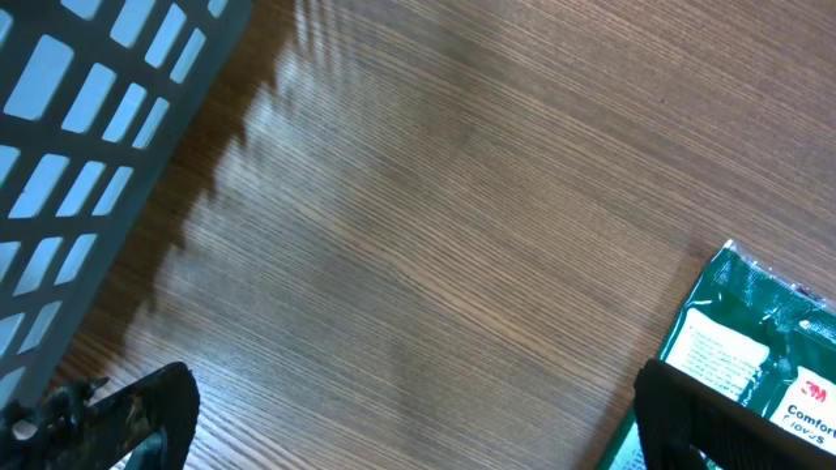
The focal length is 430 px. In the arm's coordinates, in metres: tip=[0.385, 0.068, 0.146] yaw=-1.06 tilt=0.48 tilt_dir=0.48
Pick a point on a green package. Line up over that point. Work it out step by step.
Green package: at (750, 341)
Spot straight below the gripper: (412, 297)
Error right in the picture: about 0.203 m
Error up in the picture: about -0.024 m
Picture right, in the arm's axes = (cos(yaw), sin(yaw)) = (cos(-1.06), sin(-1.06)) = (0.489, -0.872)
Picture up, in the arm's axes = (-sin(yaw), cos(yaw)) = (0.872, 0.489)
Move = error right * picture right + error up * picture up = 0.203 * (0.489, -0.872) + (-0.024) * (0.872, 0.489) = (0.078, -0.189) m
Target = tip + move = (0.385, 0.068) + (0.078, -0.189) = (0.463, -0.121) m
Distance to move = sqrt(0.078^2 + (-0.189)^2) = 0.204 m
Lined up already (within 0.02 m)? 0.204 >= 0.02, so no
